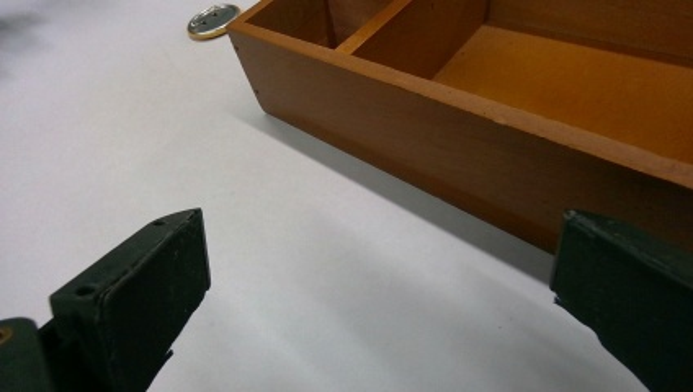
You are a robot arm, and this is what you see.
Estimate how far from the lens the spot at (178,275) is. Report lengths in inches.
About 2.9 inches.
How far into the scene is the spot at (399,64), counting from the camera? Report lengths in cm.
About 15.5 centimeters.
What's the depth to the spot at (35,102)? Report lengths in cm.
About 25.7 centimeters.
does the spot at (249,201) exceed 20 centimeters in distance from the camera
No.
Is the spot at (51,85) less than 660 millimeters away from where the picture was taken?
Yes.
